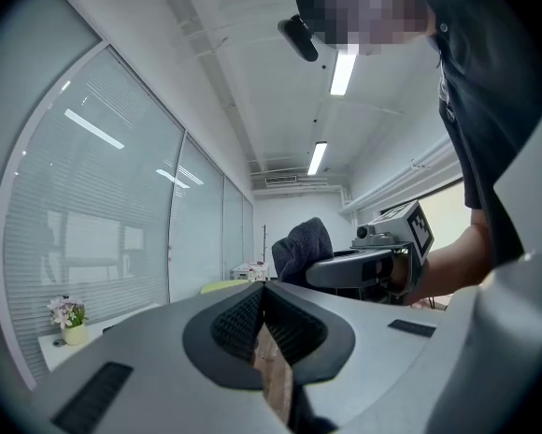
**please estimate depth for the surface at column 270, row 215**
4.09 m

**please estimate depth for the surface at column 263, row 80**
1.58 m

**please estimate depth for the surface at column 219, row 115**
1.93 m

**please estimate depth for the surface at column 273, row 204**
4.18 m

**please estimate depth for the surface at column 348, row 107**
1.92 m

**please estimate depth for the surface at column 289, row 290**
0.10 m

